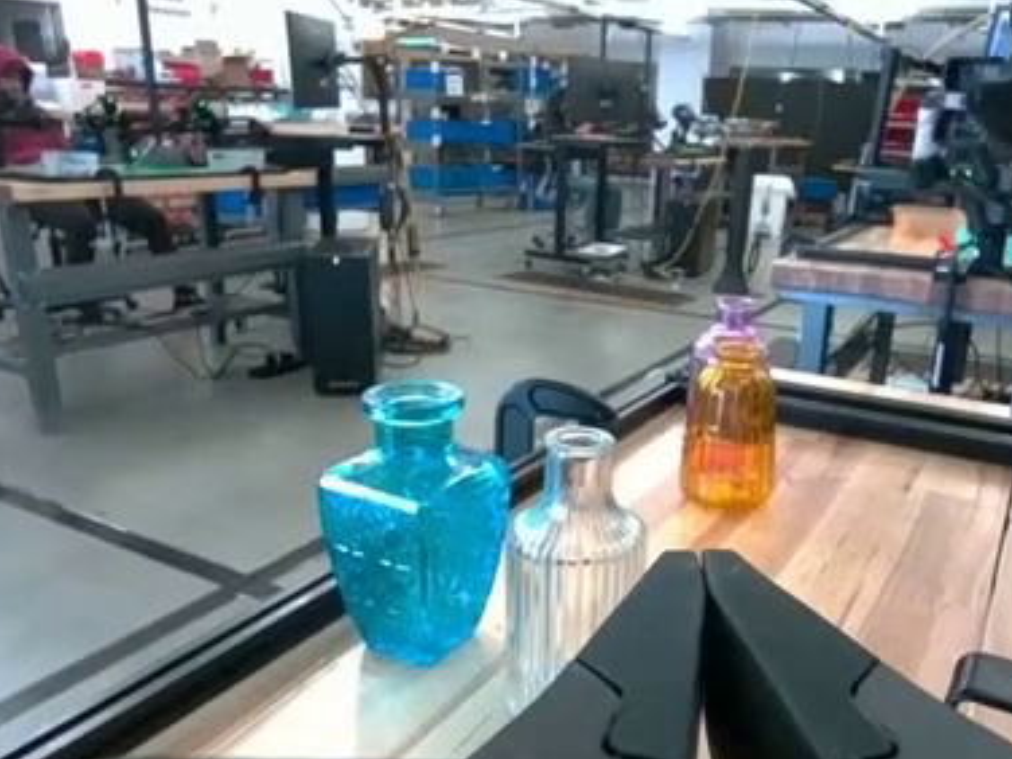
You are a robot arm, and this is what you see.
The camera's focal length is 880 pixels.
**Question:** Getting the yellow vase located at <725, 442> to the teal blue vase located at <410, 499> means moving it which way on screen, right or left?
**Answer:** left

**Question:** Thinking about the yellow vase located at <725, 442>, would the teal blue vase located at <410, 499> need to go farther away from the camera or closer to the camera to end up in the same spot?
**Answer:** farther

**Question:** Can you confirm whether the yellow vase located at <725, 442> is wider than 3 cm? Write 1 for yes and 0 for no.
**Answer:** 1

